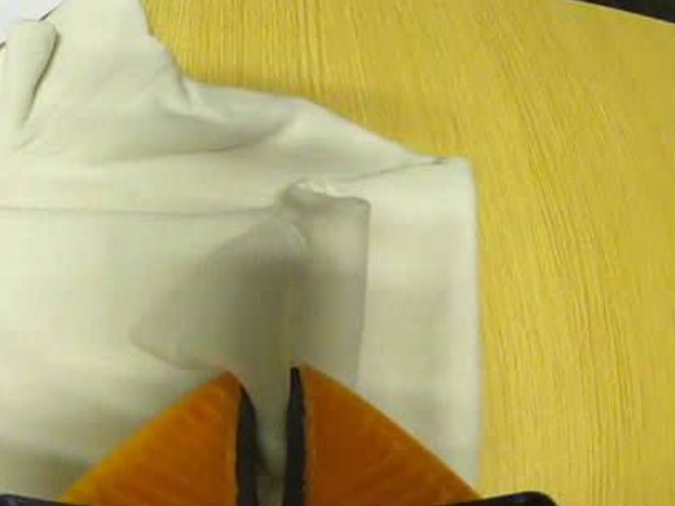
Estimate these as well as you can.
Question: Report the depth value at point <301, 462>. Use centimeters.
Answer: about 11.0 cm

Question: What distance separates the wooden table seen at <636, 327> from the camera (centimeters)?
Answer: about 26.9 cm

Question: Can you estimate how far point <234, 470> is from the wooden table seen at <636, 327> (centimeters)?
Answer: about 25.2 cm

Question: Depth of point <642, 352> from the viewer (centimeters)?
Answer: about 26.4 cm

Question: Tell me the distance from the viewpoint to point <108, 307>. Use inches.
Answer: about 7.4 in

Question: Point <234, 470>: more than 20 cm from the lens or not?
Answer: no

